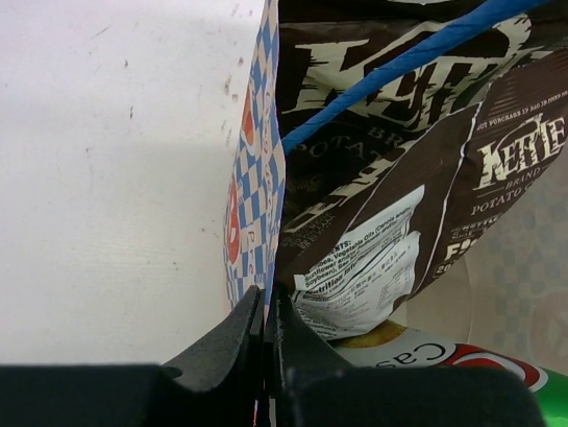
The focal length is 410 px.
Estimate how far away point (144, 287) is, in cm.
35.4
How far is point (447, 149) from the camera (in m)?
0.152
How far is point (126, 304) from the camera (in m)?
0.350
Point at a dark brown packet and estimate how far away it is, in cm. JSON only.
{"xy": [532, 103], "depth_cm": 16.2}
